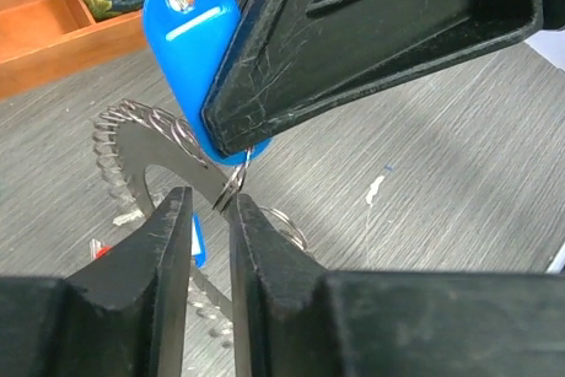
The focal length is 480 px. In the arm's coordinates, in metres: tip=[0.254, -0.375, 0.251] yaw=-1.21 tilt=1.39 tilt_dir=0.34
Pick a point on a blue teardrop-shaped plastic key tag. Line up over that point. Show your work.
Blue teardrop-shaped plastic key tag: pixel (188, 38)
Where the gripper would land: (207, 199)
Error right in the picture ≈ -0.012 m
Error up in the picture ≈ 0.012 m
Picture right, in the arm's axes = (cos(yaw), sin(yaw)) = (cos(-1.21), sin(-1.21)) = (0.353, -0.936)
Picture up, in the arm's axes = (-sin(yaw), cos(yaw)) = (0.936, 0.353)
Move = error right × picture right + error up × picture up = -0.012 × (0.353, -0.936) + 0.012 × (0.936, 0.353) = (0.007, 0.015) m
Target = tip + move = (0.254, -0.375) + (0.007, 0.015) = (0.261, -0.360) m
Length of the move = √(0.007² + 0.015²) = 0.017 m
Lined up already (within 0.02 m)? 0.017 < 0.02, so yes
